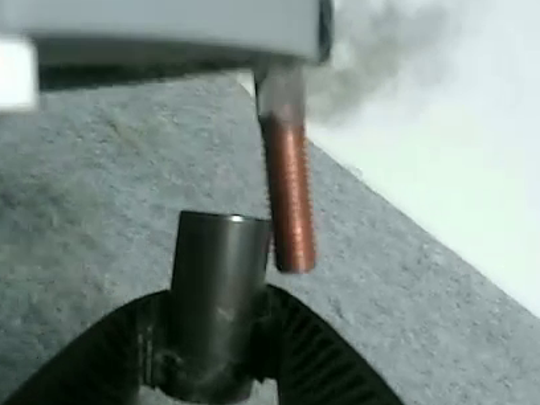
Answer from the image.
Quick check: how far is the surface at [159, 332] from the surface at [448, 40] in meters? Digits only.
Answer: 0.387
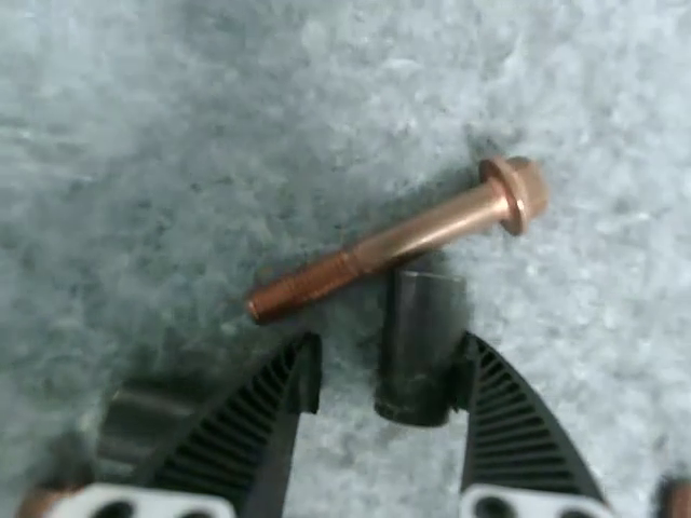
Quick check: how far is the surface at [135, 432] from the surface at [243, 193] in meters? Digits only.
Answer: 0.056
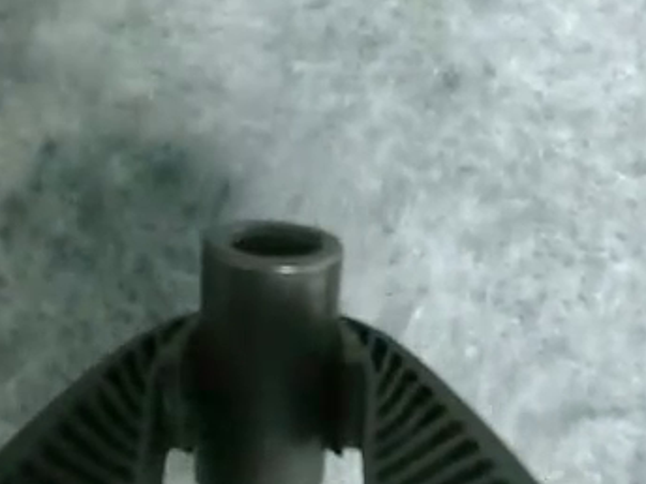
Quick check: how far is the surface at [164, 406] from the surface at [295, 417] in meters? Digits only.
Answer: 0.017
